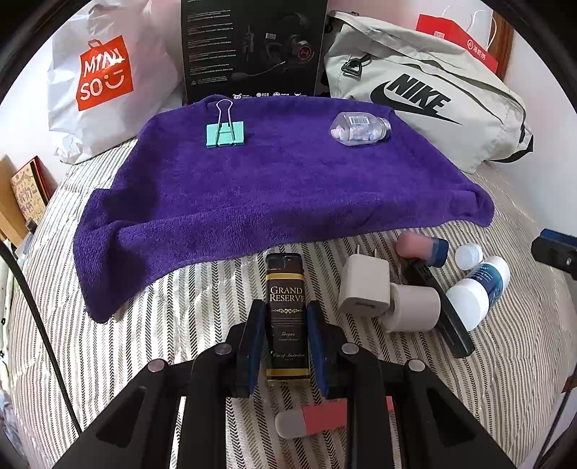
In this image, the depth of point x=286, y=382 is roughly 104 mm.
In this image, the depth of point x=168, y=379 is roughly 61 mm.
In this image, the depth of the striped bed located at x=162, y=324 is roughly 116 mm.
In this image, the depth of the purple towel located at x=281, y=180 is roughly 184 mm.
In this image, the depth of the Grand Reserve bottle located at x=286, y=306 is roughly 116 mm.
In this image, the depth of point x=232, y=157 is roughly 201 mm.
